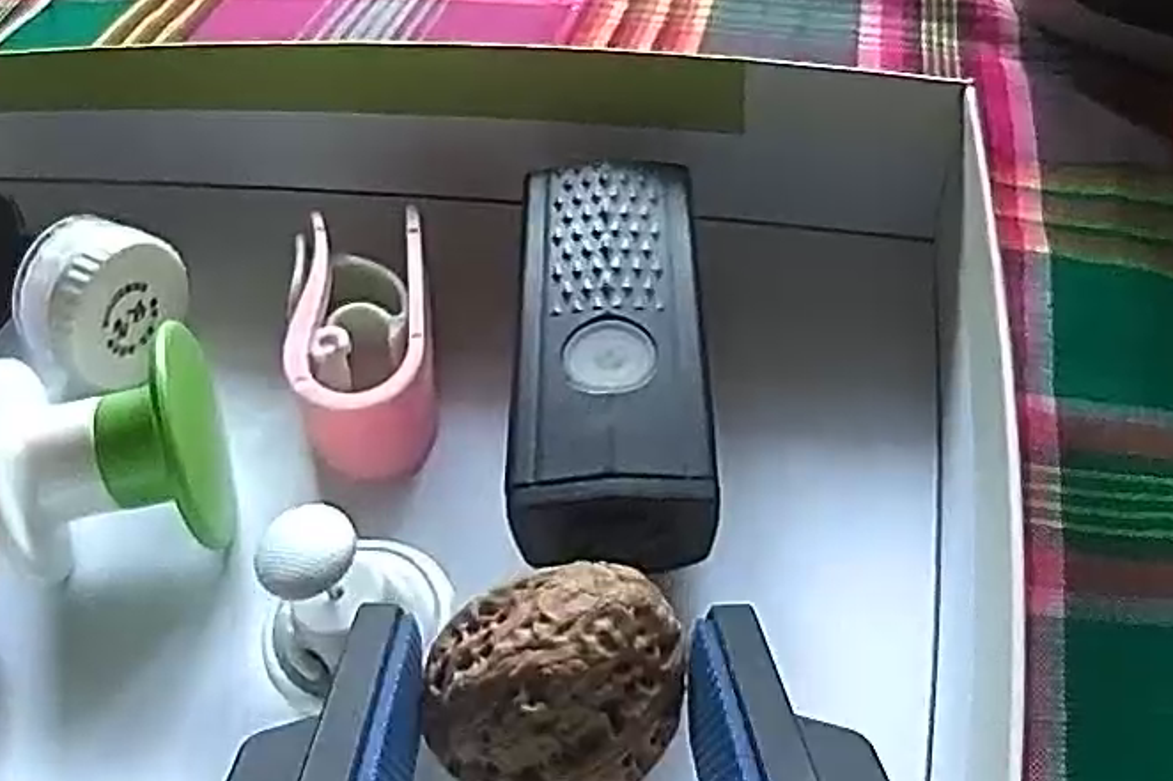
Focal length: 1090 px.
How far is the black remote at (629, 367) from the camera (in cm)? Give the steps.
Actual span ≈ 2.6 cm
Opposite edges: (516, 367), (707, 367)
Apparent span = 707 − 516 = 191 px
Depth = focal length × actual span / apparent span = 1090 × 2.6 / 191 = 14.8 cm
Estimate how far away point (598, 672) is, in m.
0.111
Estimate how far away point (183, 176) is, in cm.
21.4
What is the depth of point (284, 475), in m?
0.166
